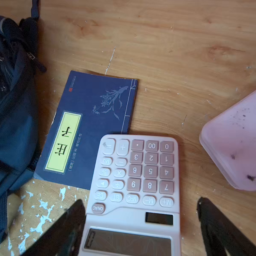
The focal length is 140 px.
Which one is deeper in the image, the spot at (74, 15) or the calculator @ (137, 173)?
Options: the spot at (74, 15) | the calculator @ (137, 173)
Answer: the spot at (74, 15)
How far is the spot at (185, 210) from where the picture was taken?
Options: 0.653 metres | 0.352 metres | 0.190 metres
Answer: 0.190 metres
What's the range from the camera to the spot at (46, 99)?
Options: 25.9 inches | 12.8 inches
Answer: 12.8 inches
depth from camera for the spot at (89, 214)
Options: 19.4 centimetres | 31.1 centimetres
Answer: 19.4 centimetres
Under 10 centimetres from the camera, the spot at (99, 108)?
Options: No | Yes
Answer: No
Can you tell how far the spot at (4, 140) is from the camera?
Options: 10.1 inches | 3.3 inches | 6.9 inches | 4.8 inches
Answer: 10.1 inches
